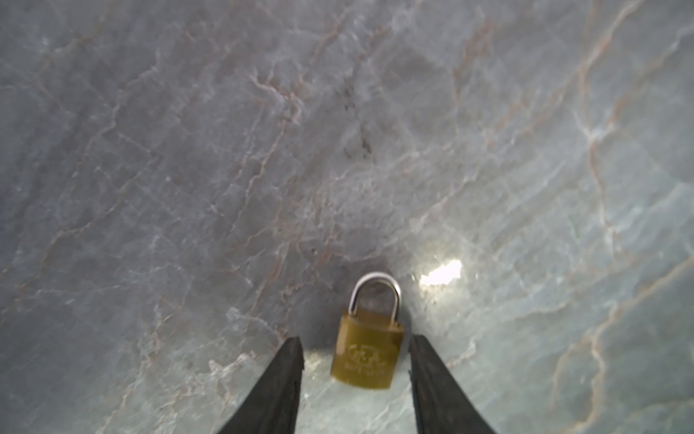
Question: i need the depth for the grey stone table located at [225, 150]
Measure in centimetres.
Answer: approx. 9.4 centimetres

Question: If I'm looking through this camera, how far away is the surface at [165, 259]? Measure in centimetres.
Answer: approx. 10.0 centimetres

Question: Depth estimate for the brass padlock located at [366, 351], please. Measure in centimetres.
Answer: approx. 9.2 centimetres

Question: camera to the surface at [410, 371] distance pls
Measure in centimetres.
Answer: approx. 9.9 centimetres

